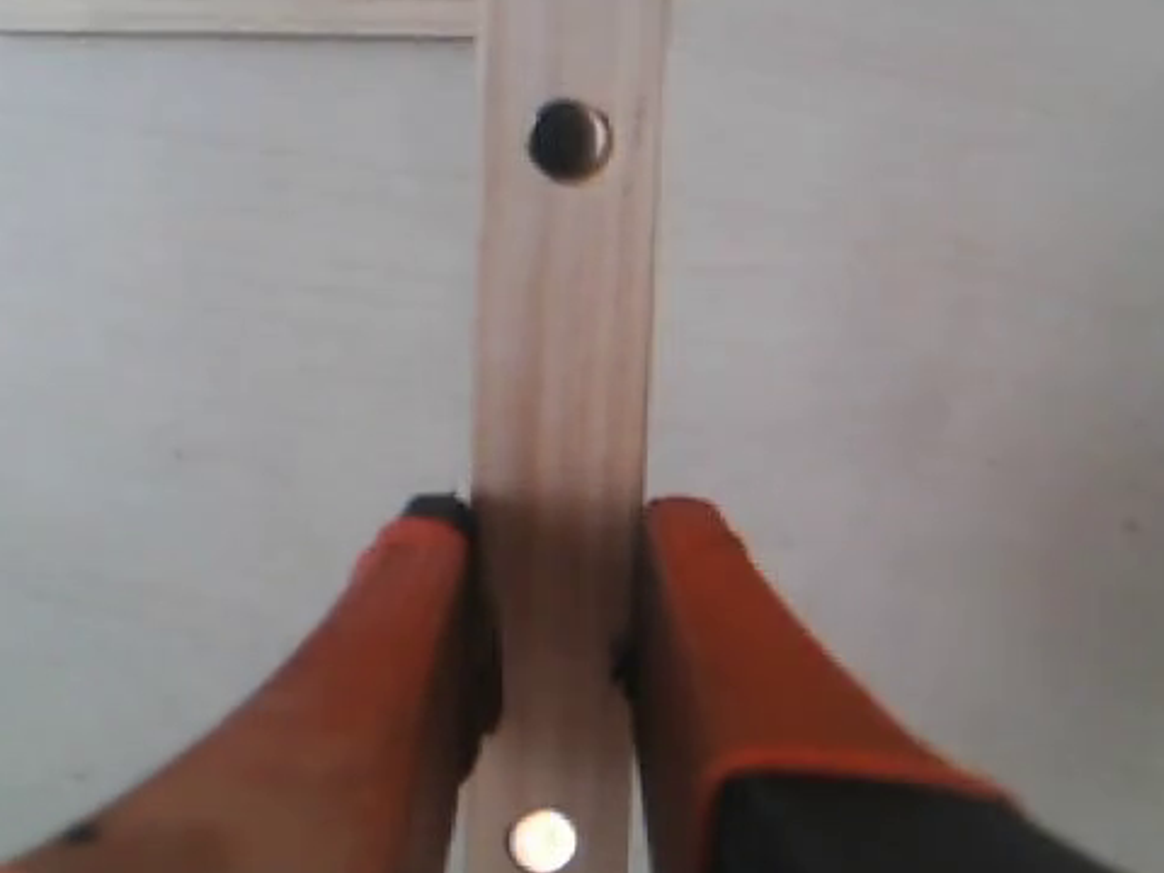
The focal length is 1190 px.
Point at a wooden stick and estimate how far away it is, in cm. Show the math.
Pixel: (573, 20)
Edges: (476, 422), (644, 425)
Apparent size = sqrt((644 - 476)^2 + (425 - 422)^2) = 168 px
Real size ≈ 1.5 cm
Depth = focal length * real size / apparent size = 1190 * 1.5 / 168 = 10.6 cm
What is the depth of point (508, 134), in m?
0.102
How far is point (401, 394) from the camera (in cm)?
20.4
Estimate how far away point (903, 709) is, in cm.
20.1
